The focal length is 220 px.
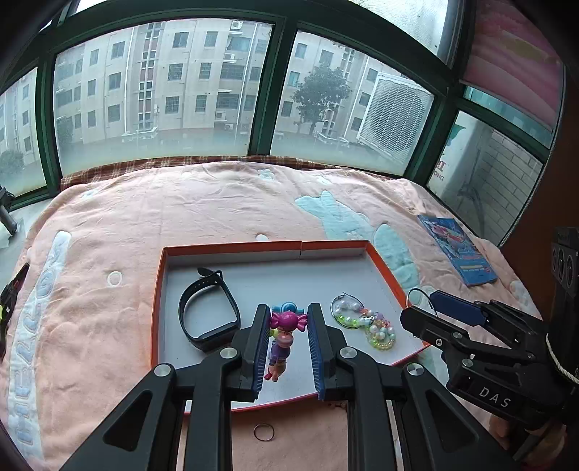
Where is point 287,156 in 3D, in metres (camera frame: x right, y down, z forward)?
(-0.008, -0.248, 0.540)

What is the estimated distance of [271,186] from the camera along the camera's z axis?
0.458 metres

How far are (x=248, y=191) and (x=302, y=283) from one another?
235 mm

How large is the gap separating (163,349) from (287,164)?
1.625 ft

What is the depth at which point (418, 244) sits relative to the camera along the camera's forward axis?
0.423 meters

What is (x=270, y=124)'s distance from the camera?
0.483m

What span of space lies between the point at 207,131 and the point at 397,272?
520mm

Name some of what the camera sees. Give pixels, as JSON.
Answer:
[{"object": "small metal ring", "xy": [263, 432]}, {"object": "window", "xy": [163, 83]}, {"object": "bright bead bracelet", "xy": [280, 339]}, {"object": "black watch band", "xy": [208, 312]}]

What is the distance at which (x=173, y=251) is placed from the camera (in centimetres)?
24.7

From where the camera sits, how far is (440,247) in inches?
17.29

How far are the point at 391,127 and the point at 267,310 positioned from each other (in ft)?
2.461

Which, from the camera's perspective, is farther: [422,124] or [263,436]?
[422,124]

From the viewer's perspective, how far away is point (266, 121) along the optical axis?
472mm

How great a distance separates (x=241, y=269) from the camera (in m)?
0.282

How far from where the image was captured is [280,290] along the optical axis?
10.62 inches

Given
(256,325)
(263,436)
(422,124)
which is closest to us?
(256,325)

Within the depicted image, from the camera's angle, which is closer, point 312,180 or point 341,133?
point 312,180

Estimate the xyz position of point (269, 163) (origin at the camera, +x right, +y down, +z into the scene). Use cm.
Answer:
(-5.3, -22.0, 52.3)
